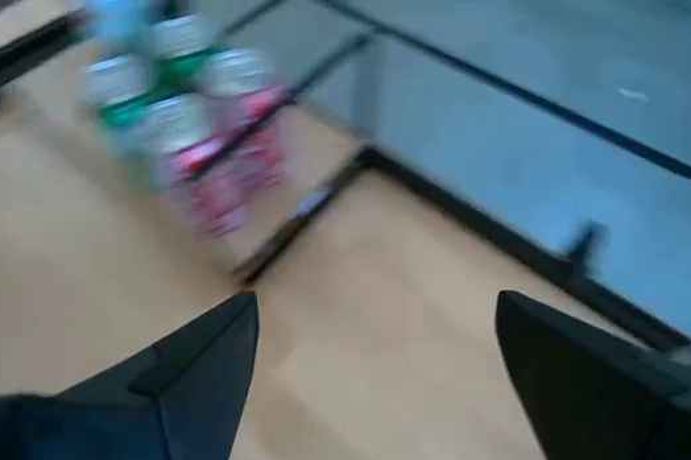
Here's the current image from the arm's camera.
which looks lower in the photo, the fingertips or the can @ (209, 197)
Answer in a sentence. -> In the photo, the fingertips appear lower than the can @ (209, 197).
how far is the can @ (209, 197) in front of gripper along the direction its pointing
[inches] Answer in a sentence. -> The forward offset of the can @ (209, 197) from the gripper's fingertips along the tool axis is 9.7in.
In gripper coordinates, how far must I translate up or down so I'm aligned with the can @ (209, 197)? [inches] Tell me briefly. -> Move the gripper 1.4in down.
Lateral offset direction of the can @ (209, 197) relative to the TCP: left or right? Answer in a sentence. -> For alignment with the can @ (209, 197), the direction of travel is left.
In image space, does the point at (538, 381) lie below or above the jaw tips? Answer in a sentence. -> In the frame, the point at (538, 381) is below the jaw tips.
